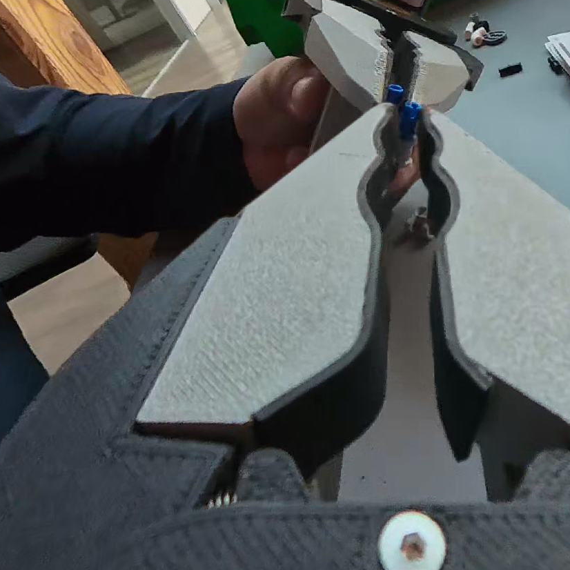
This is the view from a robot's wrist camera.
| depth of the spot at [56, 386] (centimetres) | 8.0 |
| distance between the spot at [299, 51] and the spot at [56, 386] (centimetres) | 57.0 |
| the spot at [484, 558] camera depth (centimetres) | 5.3 |
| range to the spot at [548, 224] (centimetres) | 8.7 |
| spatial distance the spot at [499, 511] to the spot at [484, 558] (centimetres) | 0.4 |
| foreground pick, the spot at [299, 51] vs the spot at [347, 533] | spot at [347, 533] |
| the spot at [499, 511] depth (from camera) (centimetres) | 5.5 |
